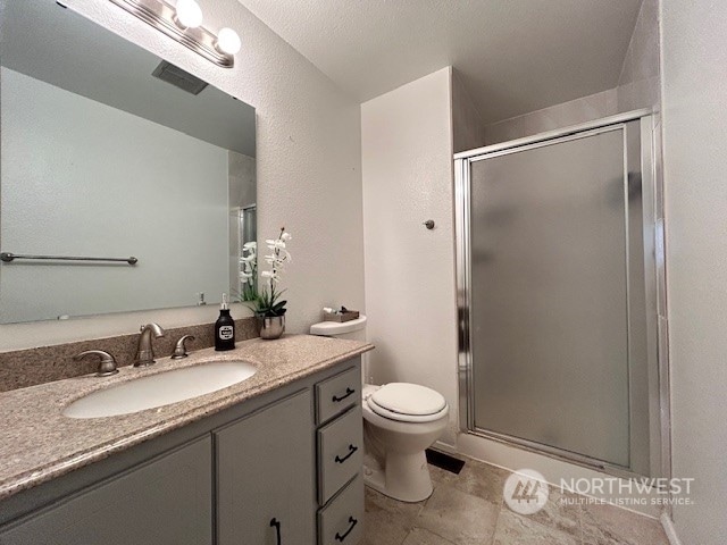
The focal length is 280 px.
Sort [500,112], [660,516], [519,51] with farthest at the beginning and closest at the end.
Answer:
[500,112] → [519,51] → [660,516]

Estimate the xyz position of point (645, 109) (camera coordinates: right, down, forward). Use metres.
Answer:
(1.30, -0.75, 1.31)

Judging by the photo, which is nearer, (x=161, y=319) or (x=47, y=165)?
(x=47, y=165)

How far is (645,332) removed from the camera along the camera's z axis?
4.31 ft

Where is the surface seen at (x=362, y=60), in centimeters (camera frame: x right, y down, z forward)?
(0, -129, 172)

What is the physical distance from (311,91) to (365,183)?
679 mm

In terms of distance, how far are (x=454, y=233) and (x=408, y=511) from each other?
4.93 ft

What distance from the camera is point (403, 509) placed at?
1.34m

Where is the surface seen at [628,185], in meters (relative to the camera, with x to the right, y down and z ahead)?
(1.27, -0.42, 1.36)

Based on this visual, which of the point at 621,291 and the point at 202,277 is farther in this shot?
the point at 621,291

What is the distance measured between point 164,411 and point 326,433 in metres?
0.52

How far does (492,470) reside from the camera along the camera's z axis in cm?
161

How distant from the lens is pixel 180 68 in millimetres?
1114

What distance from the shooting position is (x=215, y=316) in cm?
120

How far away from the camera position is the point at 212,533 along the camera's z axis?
0.64 metres

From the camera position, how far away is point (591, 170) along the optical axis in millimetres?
1452

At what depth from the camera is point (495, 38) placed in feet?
5.18

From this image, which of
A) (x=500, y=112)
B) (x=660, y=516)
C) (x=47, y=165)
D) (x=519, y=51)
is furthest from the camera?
(x=500, y=112)

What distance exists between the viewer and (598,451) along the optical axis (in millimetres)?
1432

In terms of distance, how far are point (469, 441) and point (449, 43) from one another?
235cm

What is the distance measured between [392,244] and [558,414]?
1374 mm

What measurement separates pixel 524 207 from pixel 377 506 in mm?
1754

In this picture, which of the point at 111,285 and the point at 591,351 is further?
the point at 591,351
